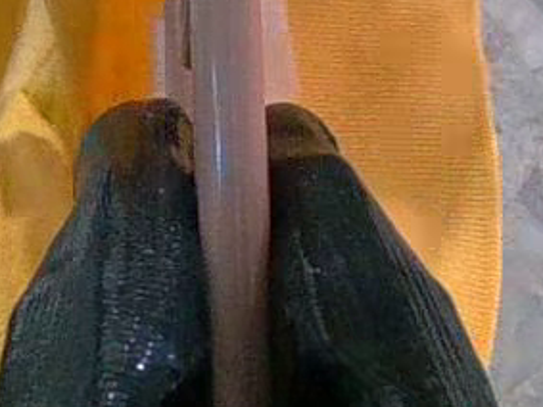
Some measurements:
**Question:** Seen from the camera, which is farther off, the surface at (x=64, y=110) or the surface at (x=449, y=96)?
A) the surface at (x=64, y=110)
B) the surface at (x=449, y=96)
**Answer:** B

**Question:** Which one is closer to the lens, the surface at (x=313, y=221) or the surface at (x=52, y=185), in this image?
A) the surface at (x=313, y=221)
B) the surface at (x=52, y=185)
**Answer:** A

**Question:** What's the distance between the surface at (x=64, y=110) and the surface at (x=409, y=164)?
A) 5.8 cm
B) 3.6 cm
**Answer:** A

**Question:** The surface at (x=340, y=252) is how far from the camera?
A) 3.0 cm
B) 6.6 cm
**Answer:** B

